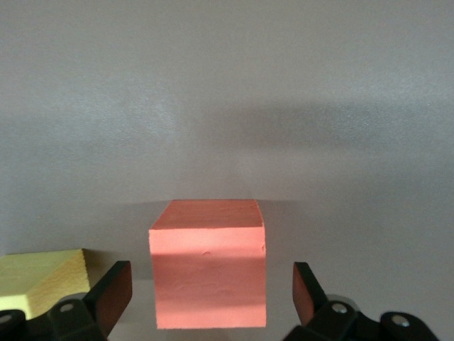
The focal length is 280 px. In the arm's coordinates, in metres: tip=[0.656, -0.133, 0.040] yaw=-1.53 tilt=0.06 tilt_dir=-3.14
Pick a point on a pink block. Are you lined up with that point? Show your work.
Pink block: at (207, 243)
Going straight down, the gripper lands at: (211, 277)
Gap right in the image ~ -0.001 m
Gap up in the image ~ 0.029 m
Image right, in the arm's axes = (cos(yaw), sin(yaw)) = (cos(-1.53), sin(-1.53)) = (0.041, -0.999)
Image up, in the arm's axes = (-sin(yaw), cos(yaw)) = (0.999, 0.041)
Move = gap right * image right + gap up * image up = -0.001 * (0.041, -0.999) + 0.029 * (0.999, 0.041) = (0.029, 0.002) m
New position = tip + move = (0.656, -0.133) + (0.029, 0.002) = (0.685, -0.131) m
Length of the move = sqrt(0.029**2 + 0.002**2) = 0.029 m
Lined up (within 0.02 m)? 0.029 >= 0.02, so no
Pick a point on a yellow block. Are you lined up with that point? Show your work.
Yellow block: at (35, 280)
Going straight down, the gripper lands at: (211, 277)
Gap right in the image ~ -0.110 m
Gap up in the image ~ -0.003 m
Image right, in the arm's axes = (cos(yaw), sin(yaw)) = (cos(-1.53), sin(-1.53)) = (0.041, -0.999)
Image up, in the arm's axes = (-sin(yaw), cos(yaw)) = (0.999, 0.041)
Move = gap right * image right + gap up * image up = -0.110 * (0.041, -0.999) + (-0.003) * (0.999, 0.041) = (-0.008, 0.110) m
New position = tip + move = (0.656, -0.133) + (-0.008, 0.110) = (0.648, -0.023) m
Length of the move = sqrt((-0.008)**2 + 0.110**2) = 0.110 m
Lined up (within 0.02 m)? 0.110 >= 0.02, so no
